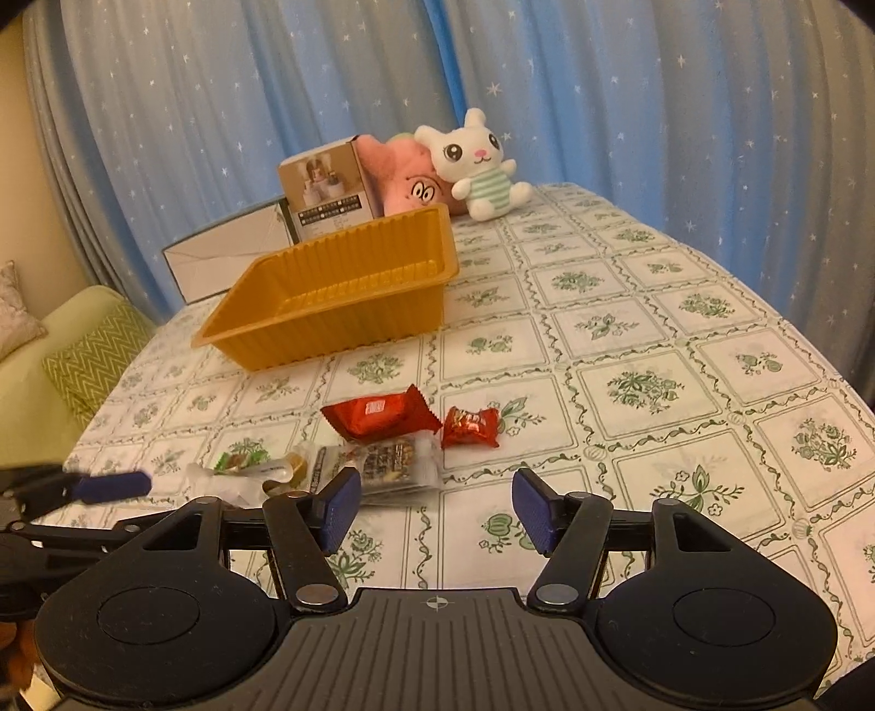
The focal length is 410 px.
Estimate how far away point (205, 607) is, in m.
0.048
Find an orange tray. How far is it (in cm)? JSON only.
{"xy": [290, 295], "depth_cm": 52.8}
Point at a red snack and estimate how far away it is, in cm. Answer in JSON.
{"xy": [463, 428], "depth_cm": 24.8}
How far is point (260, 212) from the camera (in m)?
0.599
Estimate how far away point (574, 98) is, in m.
0.664
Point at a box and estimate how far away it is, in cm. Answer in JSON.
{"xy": [329, 191], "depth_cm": 60.2}
